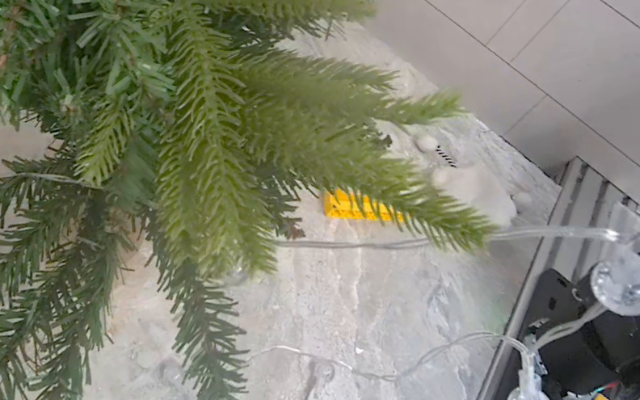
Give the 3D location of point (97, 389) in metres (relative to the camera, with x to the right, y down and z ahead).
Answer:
(-0.160, 0.125, 0.379)

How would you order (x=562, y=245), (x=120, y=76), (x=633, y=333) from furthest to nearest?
(x=562, y=245) > (x=633, y=333) > (x=120, y=76)

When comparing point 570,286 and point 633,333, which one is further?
point 570,286

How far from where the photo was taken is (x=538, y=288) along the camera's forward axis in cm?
62.6

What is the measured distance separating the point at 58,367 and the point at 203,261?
0.116 m

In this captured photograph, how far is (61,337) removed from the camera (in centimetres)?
23.8

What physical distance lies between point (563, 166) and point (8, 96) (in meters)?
0.770

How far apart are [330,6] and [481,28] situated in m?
0.633

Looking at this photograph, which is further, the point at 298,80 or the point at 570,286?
the point at 570,286

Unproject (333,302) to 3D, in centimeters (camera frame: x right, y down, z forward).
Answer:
(0.5, 8.3, 50.8)

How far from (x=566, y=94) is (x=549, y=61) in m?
0.047

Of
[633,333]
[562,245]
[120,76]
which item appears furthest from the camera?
[562,245]

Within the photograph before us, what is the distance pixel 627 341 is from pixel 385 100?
0.383 meters

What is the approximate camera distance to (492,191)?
645 millimetres

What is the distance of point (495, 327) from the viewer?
1.915 ft

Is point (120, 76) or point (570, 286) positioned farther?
point (570, 286)

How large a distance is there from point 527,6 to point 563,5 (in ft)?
0.128

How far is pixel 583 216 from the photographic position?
0.736 meters

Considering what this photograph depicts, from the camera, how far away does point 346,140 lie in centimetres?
18.6

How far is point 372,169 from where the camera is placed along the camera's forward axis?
183mm

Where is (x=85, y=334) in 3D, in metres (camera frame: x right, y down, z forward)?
(-0.111, 0.058, 0.246)

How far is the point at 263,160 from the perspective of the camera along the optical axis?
19.2cm

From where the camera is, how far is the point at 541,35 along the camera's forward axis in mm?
732
